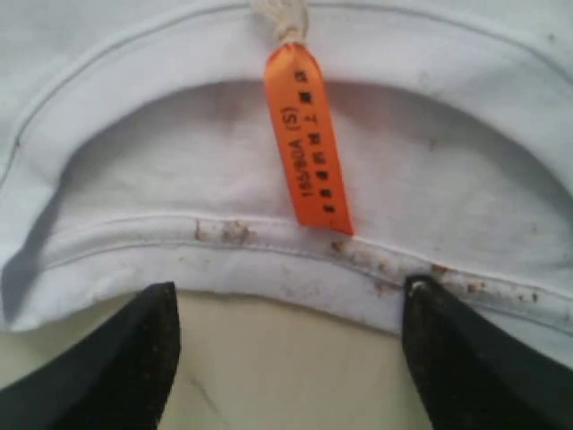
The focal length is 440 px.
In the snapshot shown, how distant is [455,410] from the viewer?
9.0cm

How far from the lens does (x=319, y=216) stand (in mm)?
114

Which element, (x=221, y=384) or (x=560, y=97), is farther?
(x=221, y=384)

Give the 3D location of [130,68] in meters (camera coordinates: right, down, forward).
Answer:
(-0.038, -0.032, 0.110)

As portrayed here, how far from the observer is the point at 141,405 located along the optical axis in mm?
93

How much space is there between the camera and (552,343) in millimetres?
116

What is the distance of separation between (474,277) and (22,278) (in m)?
0.12

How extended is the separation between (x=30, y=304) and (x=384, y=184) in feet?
0.35

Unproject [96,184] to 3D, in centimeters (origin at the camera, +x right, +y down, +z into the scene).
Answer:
(-5.2, -0.3, 12.1)

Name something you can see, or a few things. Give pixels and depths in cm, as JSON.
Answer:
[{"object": "orange neck tag", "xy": [308, 134], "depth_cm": 10.2}, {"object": "collar", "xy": [268, 261], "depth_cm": 12.5}]

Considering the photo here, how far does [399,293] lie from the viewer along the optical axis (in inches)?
4.87

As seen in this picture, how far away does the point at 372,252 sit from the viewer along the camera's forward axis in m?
0.12

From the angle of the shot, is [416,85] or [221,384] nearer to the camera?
[416,85]

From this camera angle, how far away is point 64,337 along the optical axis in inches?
5.42

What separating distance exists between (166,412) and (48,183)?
80mm

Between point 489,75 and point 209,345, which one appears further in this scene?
point 209,345

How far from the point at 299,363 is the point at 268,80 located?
0.276ft

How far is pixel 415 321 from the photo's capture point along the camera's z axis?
0.11 meters
